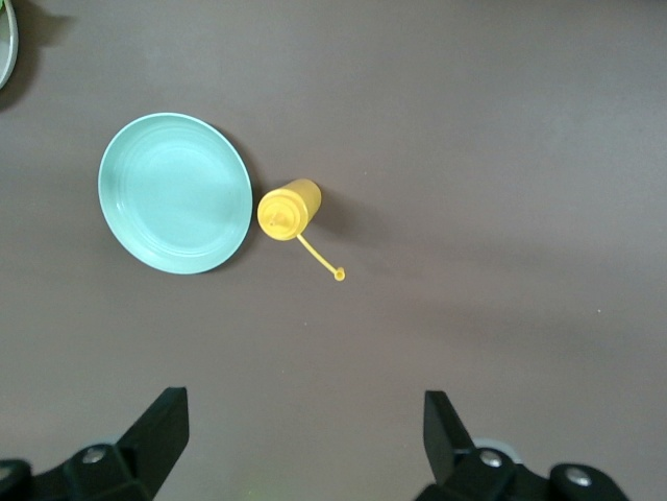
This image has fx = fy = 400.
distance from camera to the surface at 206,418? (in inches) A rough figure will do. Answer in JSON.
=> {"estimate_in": 24}
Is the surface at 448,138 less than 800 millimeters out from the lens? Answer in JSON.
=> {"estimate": true}
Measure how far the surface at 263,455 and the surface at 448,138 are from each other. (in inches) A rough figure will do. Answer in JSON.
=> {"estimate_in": 21}
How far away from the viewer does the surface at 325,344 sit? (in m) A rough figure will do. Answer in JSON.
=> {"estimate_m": 0.56}
